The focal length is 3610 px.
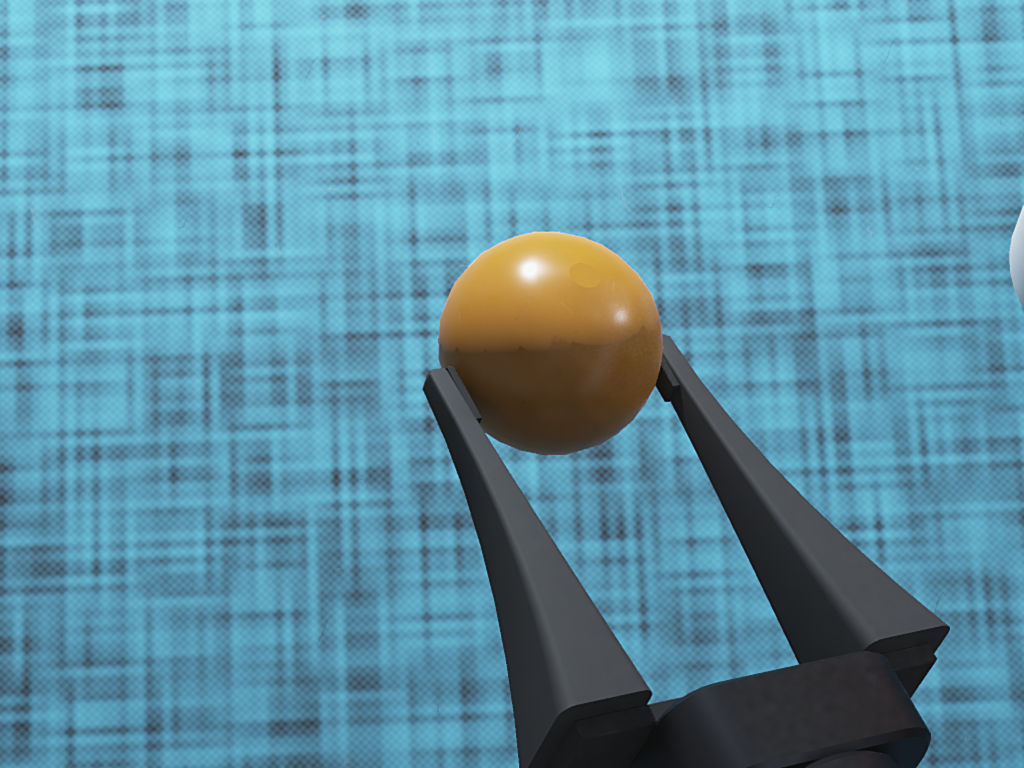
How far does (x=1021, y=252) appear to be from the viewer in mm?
1151

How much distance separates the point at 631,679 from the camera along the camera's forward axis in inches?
35.74

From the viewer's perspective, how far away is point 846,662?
0.92 meters

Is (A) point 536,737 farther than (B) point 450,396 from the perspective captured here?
No

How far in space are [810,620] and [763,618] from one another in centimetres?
17.4

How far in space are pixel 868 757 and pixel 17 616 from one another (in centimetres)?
33.8

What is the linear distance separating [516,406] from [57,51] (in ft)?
0.99

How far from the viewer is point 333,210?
1184mm

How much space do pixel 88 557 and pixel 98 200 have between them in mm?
122

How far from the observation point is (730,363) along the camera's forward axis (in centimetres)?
116.7

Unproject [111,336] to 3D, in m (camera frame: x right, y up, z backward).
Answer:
(-0.130, 0.015, -1.168)

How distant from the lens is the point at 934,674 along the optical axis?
113.2 cm

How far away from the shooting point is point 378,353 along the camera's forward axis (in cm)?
116.7

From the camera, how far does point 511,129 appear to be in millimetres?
1194

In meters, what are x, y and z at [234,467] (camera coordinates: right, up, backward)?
(-0.089, -0.027, -1.153)

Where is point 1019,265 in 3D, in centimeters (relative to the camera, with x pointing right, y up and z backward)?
(16.3, 3.8, -115.6)

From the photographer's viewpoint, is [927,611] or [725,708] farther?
[927,611]

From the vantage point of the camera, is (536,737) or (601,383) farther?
(601,383)

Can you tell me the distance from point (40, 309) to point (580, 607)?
0.31 meters

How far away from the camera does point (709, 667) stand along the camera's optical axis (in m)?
1.13

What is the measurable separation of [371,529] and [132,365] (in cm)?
9.5
